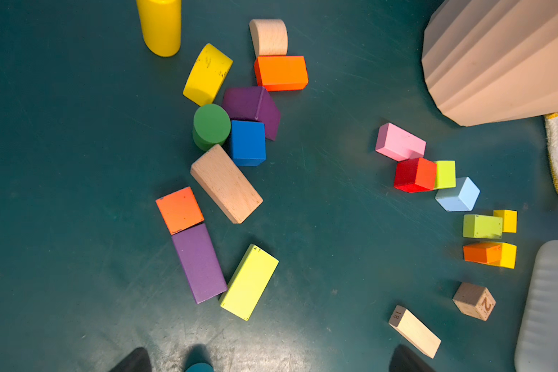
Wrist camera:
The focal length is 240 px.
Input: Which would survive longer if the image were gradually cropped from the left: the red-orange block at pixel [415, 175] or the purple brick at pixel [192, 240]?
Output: the red-orange block
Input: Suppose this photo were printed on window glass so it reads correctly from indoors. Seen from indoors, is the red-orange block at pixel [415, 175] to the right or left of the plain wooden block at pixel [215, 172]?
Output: right
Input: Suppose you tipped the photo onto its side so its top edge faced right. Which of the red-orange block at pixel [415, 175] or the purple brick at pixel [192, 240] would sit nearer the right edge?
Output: the red-orange block
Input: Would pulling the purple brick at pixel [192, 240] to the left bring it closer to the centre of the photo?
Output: no
